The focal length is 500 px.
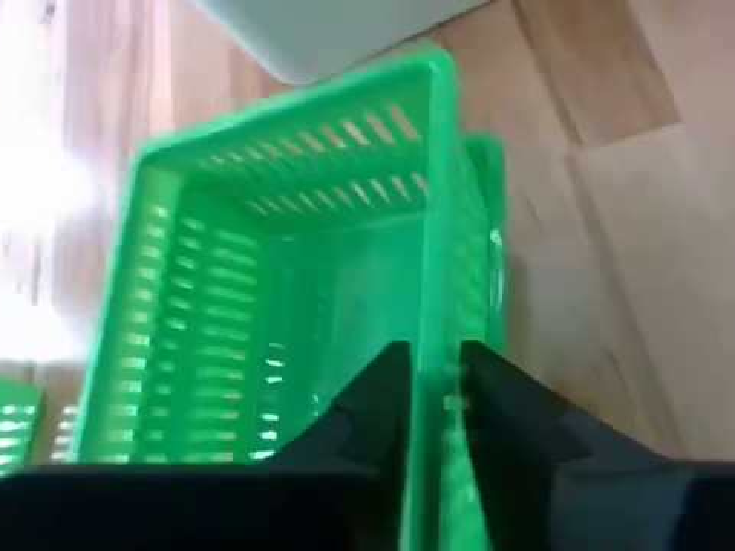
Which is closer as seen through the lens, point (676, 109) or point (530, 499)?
point (530, 499)

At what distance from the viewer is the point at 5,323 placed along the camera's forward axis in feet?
0.916

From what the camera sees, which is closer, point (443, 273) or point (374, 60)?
point (443, 273)

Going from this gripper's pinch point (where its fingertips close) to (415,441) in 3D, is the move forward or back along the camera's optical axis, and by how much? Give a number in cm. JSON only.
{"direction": "back", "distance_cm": 2.0}

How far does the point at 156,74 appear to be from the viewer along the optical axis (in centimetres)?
29.1

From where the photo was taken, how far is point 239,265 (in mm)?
195

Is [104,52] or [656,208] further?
[104,52]

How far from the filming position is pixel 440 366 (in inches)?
3.72

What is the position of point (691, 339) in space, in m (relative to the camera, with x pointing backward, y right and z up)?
(-0.158, 0.108, -0.021)

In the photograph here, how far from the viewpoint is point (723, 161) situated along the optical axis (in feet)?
0.554

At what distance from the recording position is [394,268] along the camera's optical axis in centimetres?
18.5

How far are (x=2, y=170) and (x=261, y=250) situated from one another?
0.222 meters

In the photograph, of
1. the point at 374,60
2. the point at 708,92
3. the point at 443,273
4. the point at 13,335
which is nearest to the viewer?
the point at 443,273

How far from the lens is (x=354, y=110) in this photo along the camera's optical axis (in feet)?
0.471

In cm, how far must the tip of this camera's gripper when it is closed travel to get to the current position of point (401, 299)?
7.3

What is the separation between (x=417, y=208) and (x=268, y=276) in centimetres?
6.7

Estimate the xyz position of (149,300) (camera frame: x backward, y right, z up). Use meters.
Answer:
(-0.169, -0.072, -0.008)

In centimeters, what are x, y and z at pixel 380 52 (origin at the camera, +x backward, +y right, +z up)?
(-23.7, 0.7, 10.6)

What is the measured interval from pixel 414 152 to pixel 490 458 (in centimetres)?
10.2

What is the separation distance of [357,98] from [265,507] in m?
0.124

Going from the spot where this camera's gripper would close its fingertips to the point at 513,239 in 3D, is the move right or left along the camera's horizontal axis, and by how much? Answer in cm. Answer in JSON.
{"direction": "right", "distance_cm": 4.0}

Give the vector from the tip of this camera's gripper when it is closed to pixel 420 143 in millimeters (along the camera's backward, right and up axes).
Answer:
(-42, 0, 60)

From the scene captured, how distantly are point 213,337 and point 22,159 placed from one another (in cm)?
22.1

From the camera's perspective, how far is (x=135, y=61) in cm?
30.0

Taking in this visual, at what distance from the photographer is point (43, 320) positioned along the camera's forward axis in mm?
269

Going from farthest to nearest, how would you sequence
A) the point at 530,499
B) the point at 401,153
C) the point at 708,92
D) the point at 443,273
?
the point at 708,92, the point at 401,153, the point at 443,273, the point at 530,499

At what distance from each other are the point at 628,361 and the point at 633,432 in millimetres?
23
